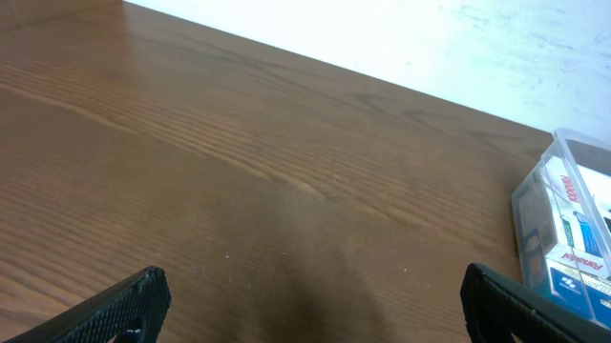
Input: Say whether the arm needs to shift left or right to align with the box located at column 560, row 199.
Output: right
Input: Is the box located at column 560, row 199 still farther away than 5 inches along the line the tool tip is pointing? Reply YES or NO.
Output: YES
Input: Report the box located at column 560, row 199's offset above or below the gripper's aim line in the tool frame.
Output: down 3.5 inches
